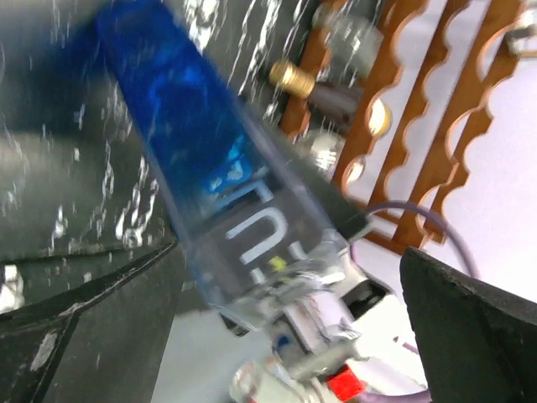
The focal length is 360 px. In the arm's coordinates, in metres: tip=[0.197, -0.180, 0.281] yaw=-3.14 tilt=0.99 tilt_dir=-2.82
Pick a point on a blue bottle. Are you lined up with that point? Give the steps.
Blue bottle: pixel (261, 239)
Where the gripper would land if lowered straight down: (11, 117)
Gap right in the image ≈ 0.005 m
Gap up in the image ≈ -0.008 m
Image right, in the arm's axes = (cos(yaw), sin(yaw)) = (cos(-3.14), sin(-3.14)) = (-1.000, -0.002)
Image up, in the arm's axes = (-sin(yaw), cos(yaw)) = (0.002, -1.000)
Move = gap right · image right + gap up · image up = 0.005 · (-1.000, -0.002) + (-0.008) · (0.002, -1.000) = (-0.005, 0.008) m
New position = tip + move = (0.197, -0.180) + (-0.005, 0.008) = (0.192, -0.172) m
Distance to move = √((-0.005)² + 0.008²) = 0.009 m
Lined up (within 0.02 m)? 0.009 < 0.02, so yes
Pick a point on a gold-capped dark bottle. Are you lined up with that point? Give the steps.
Gold-capped dark bottle: pixel (332, 98)
Where the gripper would land if lowered straight down: (11, 117)
Gap right in the image ≈ 0.377 m
Gap up in the image ≈ -0.078 m, ignoring height (the point only appears above the landing spot because of the viewpoint)
Image right, in the arm's axes = (cos(yaw), sin(yaw)) = (cos(-3.14), sin(-3.14)) = (-1.000, -0.002)
Image up, in the arm's axes = (-sin(yaw), cos(yaw)) = (0.002, -1.000)
Move = gap right · image right + gap up · image up = 0.377 · (-1.000, -0.002) + (-0.078) · (0.002, -1.000) = (-0.377, 0.077) m
New position = tip + move = (0.197, -0.180) + (-0.377, 0.077) = (-0.180, -0.103) m
Distance to move = √((-0.377)² + 0.077²) = 0.385 m
Lined up (within 0.02 m)? 0.385 ≥ 0.02, so no
